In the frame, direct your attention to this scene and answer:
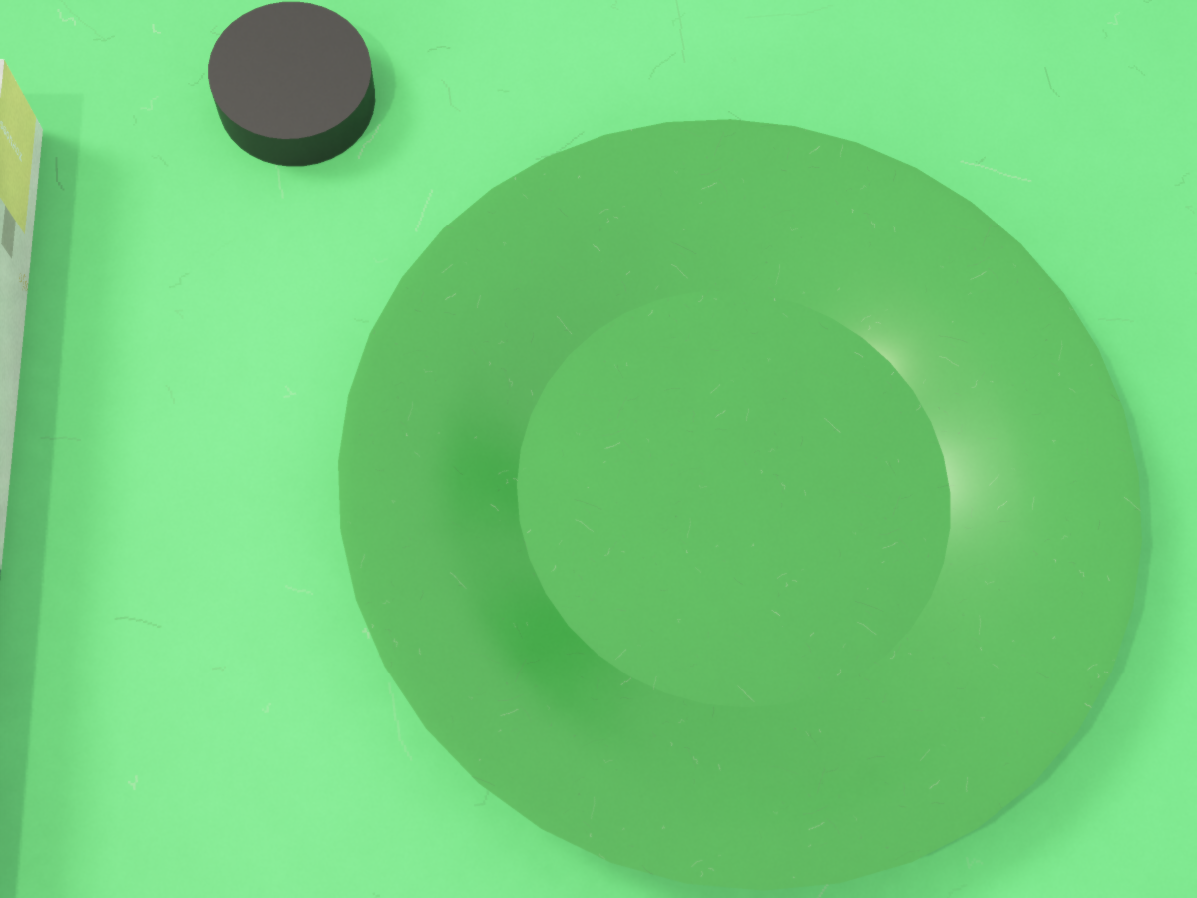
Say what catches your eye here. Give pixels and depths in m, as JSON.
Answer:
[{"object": "cap", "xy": [292, 83], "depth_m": 0.328}]

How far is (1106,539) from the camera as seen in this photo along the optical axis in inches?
11.80

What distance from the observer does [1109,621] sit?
292 mm

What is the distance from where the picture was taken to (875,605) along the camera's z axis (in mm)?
304

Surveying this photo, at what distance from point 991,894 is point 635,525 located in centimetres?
10.5

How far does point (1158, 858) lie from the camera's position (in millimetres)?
294

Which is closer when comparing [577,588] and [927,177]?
[577,588]

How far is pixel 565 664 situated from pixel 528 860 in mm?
40

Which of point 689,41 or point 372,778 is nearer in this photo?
point 372,778

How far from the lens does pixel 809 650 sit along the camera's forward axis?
0.985 feet

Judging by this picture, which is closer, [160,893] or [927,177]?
[160,893]

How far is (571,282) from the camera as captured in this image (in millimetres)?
319

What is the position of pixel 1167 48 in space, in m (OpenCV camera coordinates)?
(0.145, -0.102, 0.363)

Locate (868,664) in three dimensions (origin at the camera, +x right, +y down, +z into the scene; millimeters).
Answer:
(57, 45, 300)

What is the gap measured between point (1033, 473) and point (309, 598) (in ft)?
0.517

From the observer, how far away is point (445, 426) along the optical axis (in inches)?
11.96

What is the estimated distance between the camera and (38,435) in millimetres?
309

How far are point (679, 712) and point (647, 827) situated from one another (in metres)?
0.027
